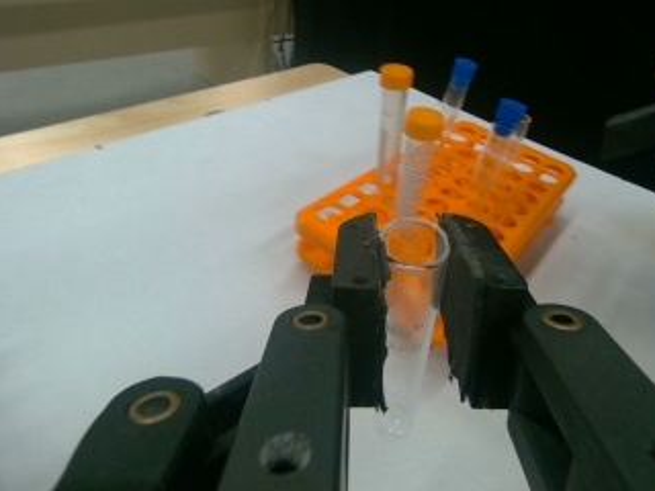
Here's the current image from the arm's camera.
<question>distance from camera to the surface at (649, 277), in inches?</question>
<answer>13.6 inches</answer>
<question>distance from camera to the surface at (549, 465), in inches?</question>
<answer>2.6 inches</answer>
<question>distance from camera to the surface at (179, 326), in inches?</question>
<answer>11.0 inches</answer>
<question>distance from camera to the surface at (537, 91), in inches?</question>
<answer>40.3 inches</answer>
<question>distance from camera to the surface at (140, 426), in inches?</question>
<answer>2.3 inches</answer>
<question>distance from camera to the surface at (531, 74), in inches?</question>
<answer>40.2 inches</answer>
